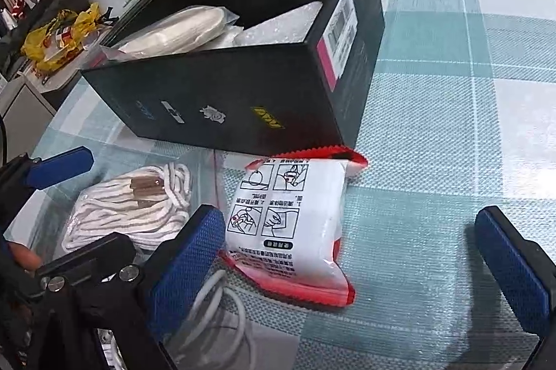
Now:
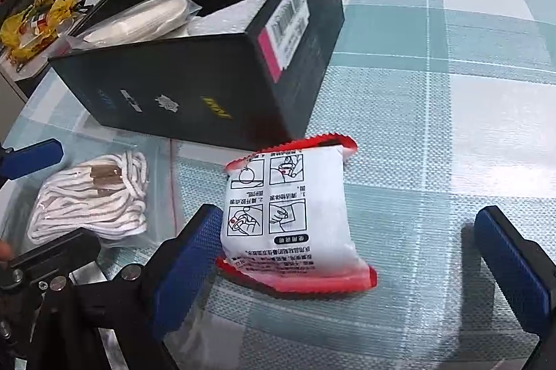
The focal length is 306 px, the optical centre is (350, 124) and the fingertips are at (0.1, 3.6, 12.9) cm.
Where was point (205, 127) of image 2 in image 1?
[254, 137]
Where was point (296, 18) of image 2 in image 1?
[347, 26]
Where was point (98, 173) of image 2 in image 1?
[139, 184]
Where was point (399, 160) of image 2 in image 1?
[451, 166]
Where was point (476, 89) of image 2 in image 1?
[518, 93]
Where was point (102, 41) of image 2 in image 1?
[140, 52]
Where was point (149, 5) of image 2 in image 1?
[184, 15]
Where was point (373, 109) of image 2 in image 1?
[422, 116]
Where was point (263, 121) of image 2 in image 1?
[318, 129]
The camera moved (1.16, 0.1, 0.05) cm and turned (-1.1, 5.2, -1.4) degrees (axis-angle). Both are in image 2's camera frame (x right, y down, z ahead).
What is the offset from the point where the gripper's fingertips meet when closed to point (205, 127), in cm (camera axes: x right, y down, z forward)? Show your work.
In image 1: (254, 137)
Lens distortion: too large to triangulate
Estimated depth ≈ 14.3 cm
Right of the camera ≈ -7.4 cm
Down from the camera ≈ 0.1 cm
Offset = (right, down, depth) − fingertips = (-7.4, 0.1, 14.3) − (0.1, 3.6, 12.9) = (-7.5, -3.5, 1.4) cm
Would the fingertips close on that exact spot? no
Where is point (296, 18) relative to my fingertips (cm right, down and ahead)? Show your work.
In image 1: (347, 26)
Lens distortion: small
Without the rotation = (347, 26) rotated by (1.1, -5.2, 1.4) degrees = (322, 19)
Disparity in x = 322 − 296 = 26 px
Pixels from centre = 322 − 350 = -28 px
Depth = (focal length × move right − pixels from centre × move ahead) / disparity = (306 × 1.16 − (-28) × 0.05) / 26 = (354.96 − (-1.4)) / 26 = 356.36 / 26 = 13.7 cm
Right of the camera ≈ -2.5 cm
Down from the camera ≈ -5.0 cm
Offset = (right, down, depth) − fingertips = (-2.5, -5.0, 13.7) − (0.1, 3.6, 12.9) = (-2.6, -8.6, 0.8) cm
Would the fingertips close on that exact spot? no
